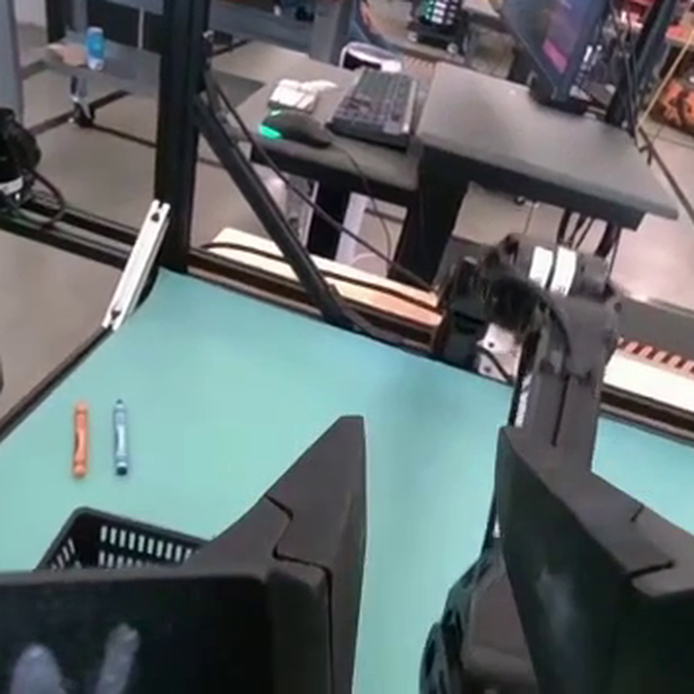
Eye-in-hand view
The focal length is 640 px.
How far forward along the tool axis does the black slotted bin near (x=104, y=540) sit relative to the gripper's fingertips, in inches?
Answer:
The forward offset of the black slotted bin near (x=104, y=540) from the gripper's fingertips along the gripper's axis is 11.1 inches.
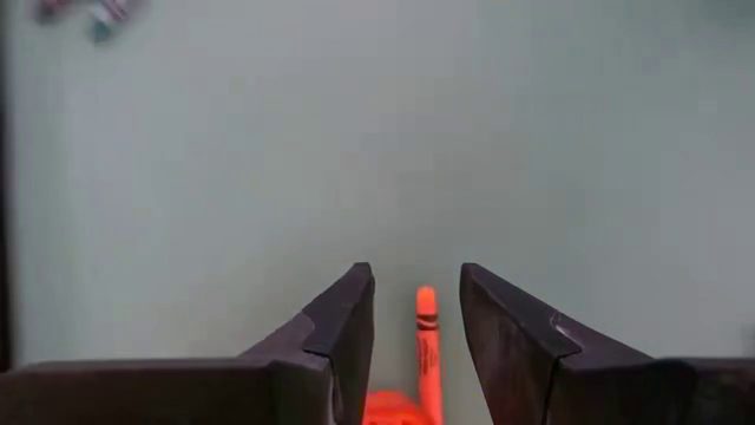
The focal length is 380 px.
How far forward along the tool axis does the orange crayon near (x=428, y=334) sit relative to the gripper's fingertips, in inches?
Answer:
The forward offset of the orange crayon near (x=428, y=334) from the gripper's fingertips along the gripper's axis is 0.9 inches.
